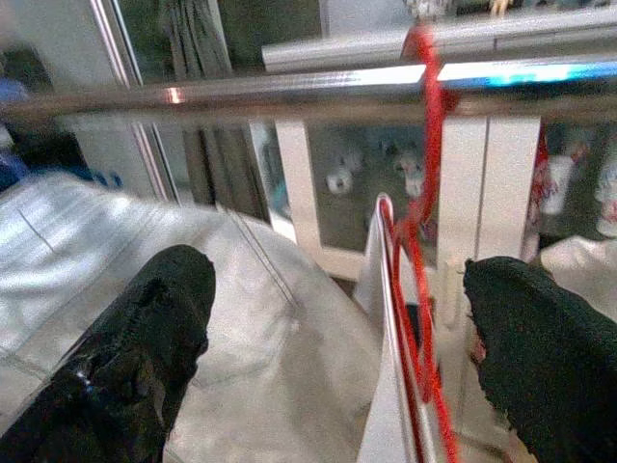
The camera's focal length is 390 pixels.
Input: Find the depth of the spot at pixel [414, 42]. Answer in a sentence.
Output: The spot at pixel [414, 42] has a depth from the camera of 13.0cm.
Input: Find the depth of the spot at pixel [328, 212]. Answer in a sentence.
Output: The spot at pixel [328, 212] has a depth from the camera of 87.4cm.
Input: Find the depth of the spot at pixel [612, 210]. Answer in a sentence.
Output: The spot at pixel [612, 210] has a depth from the camera of 65.4cm.
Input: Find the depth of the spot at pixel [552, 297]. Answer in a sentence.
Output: The spot at pixel [552, 297] has a depth from the camera of 7.4cm.
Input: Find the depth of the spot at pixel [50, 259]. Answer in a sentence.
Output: The spot at pixel [50, 259] has a depth from the camera of 28.4cm.
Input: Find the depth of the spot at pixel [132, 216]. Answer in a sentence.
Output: The spot at pixel [132, 216] has a depth from the camera of 30.0cm.
